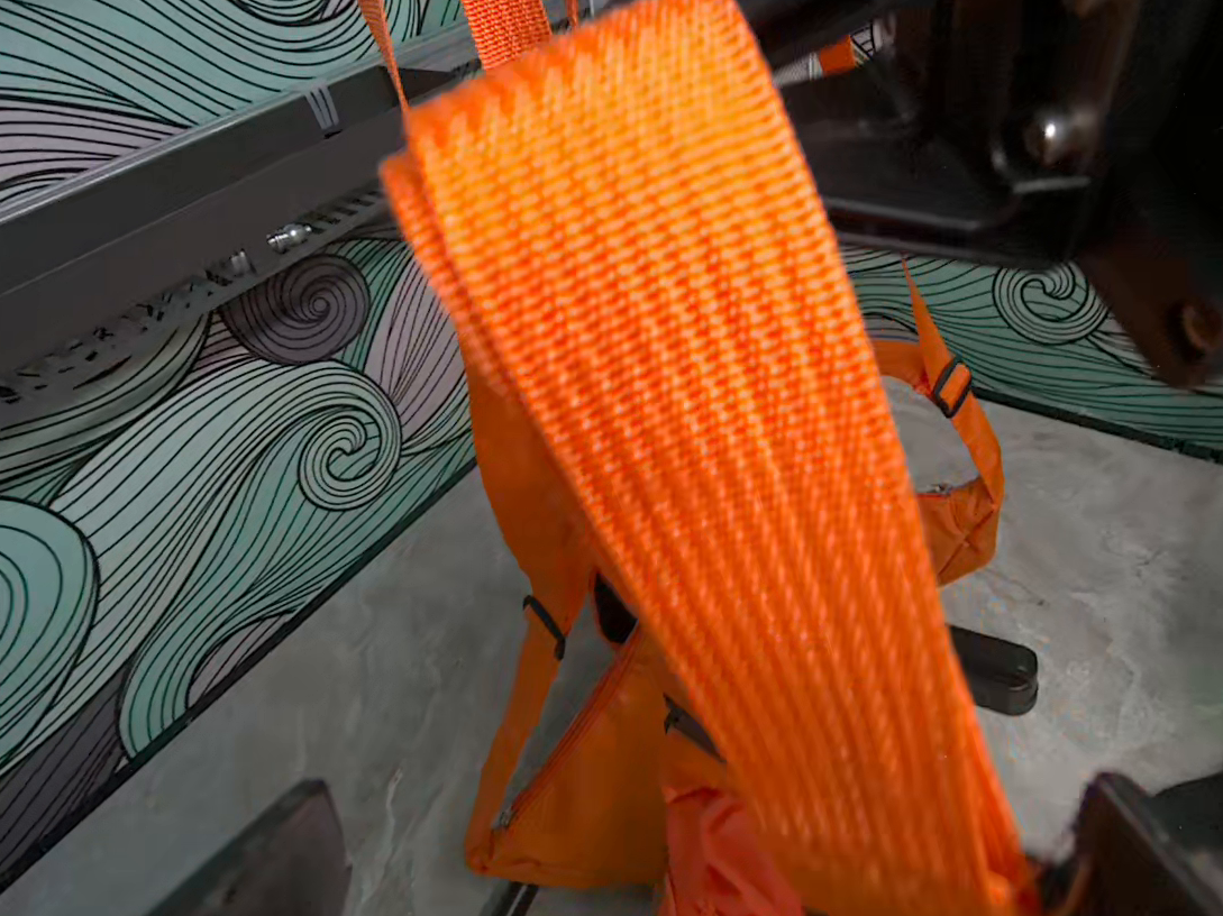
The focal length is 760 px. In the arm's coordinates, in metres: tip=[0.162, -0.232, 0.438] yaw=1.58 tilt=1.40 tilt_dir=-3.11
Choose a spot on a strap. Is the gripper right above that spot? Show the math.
Strap: at (611, 158)
Going straight down, the gripper lands: below the picture
Gap right in the picture ≈ 0.003 m
Gap up in the picture ≈ 0.015 m
Picture right, in the arm's axes = (cos(yaw), sin(yaw)) = (cos(1.58), sin(1.58)) = (-0.009, 1.000)
Picture up, in the arm's axes = (-sin(yaw), cos(yaw)) = (-1.000, -0.009)
Move = gap right × picture right + gap up × picture up = 0.003 × (-0.009, 1.000) + 0.015 × (-1.000, -0.009) = (-0.015, 0.003) m
Goal = tip + move = (0.162, -0.232) + (-0.015, 0.003) = (0.147, -0.229) m
Distance to move = √((-0.015)² + 0.003²) = 0.015 m
Lined up (within 0.02 m)? 0.015 < 0.02, so yes
